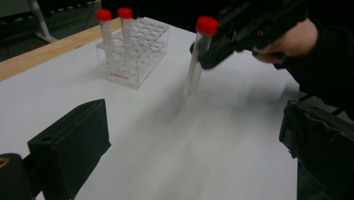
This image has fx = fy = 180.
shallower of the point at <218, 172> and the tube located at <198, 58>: The tube located at <198, 58>.
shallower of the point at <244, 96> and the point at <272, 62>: The point at <272, 62>.
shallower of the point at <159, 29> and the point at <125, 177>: The point at <125, 177>.
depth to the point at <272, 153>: 27.8 centimetres.
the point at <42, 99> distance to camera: 30.5 centimetres.
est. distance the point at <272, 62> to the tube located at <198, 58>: 12.9 centimetres.
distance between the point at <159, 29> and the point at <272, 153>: 32.4 centimetres.
